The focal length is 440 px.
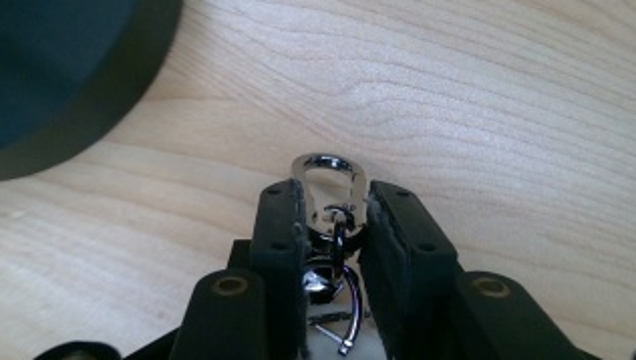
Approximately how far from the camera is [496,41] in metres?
0.16

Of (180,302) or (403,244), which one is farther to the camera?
(180,302)

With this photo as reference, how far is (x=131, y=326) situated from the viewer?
146mm

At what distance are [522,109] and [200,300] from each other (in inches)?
5.13

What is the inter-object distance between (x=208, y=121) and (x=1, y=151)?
6.3 centimetres

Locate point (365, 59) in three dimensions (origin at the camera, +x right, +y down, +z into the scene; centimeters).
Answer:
(1.6, -4.2, 15.6)

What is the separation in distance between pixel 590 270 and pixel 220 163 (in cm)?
12.9

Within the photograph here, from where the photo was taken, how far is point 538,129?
0.15 metres

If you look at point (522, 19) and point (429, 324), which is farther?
point (522, 19)

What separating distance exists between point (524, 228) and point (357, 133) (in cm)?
6.4

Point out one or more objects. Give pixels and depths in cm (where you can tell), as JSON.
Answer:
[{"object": "black tray", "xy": [75, 123], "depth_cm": 13.5}, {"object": "silver keyring clip", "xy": [329, 175]}]

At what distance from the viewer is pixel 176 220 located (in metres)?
0.15

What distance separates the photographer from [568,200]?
5.86 inches

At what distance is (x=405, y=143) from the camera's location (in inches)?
5.99

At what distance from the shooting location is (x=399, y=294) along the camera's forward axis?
3.09 inches

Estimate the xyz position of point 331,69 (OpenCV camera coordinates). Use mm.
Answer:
(4, -39, 156)

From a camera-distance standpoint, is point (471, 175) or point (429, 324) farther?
point (471, 175)

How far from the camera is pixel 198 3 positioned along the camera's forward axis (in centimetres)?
16.0
